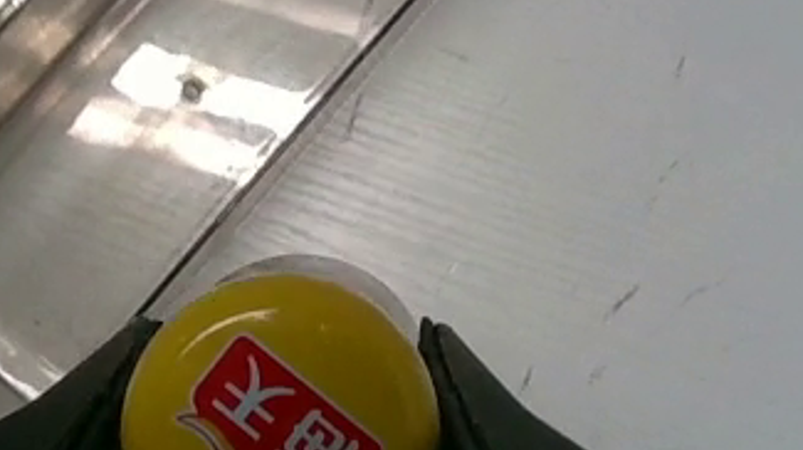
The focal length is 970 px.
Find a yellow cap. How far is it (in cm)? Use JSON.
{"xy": [280, 406], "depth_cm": 9.9}
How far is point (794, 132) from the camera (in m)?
0.324
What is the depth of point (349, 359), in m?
0.101
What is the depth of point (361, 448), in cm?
10.0
